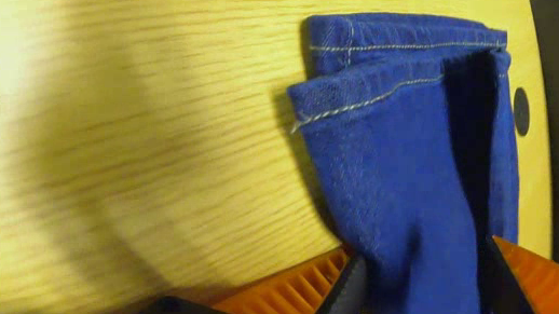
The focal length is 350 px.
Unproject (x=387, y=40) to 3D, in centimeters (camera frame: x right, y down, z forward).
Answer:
(4.3, -5.5, 13.1)

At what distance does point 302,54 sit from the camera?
4.62 inches

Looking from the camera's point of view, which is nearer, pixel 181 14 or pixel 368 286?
pixel 181 14

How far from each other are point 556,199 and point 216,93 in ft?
1.67

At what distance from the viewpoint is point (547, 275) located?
0.254ft

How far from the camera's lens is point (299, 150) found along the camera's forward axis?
0.12 m

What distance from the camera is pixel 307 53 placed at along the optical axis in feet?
0.39

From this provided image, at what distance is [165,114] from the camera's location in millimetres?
93

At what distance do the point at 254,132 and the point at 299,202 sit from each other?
0.03 m

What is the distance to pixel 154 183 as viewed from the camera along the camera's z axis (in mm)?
93

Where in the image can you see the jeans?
(405, 161)

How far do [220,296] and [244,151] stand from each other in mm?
52

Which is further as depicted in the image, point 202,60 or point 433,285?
point 433,285

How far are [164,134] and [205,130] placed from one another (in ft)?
0.04

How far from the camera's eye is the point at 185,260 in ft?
0.31

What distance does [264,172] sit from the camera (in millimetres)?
112

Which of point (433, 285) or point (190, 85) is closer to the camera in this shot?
point (190, 85)

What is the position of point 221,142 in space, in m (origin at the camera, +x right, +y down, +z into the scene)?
(-0.018, -0.004, 0.104)
